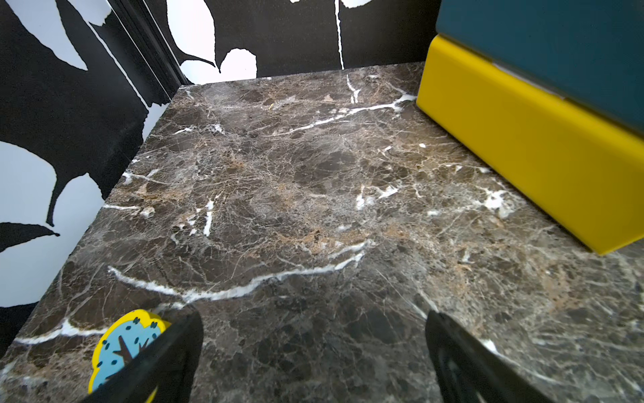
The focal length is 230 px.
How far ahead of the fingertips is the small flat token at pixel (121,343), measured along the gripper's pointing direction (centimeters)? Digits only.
3.2
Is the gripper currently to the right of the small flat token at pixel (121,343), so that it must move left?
yes
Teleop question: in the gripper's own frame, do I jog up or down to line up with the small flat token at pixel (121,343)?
down
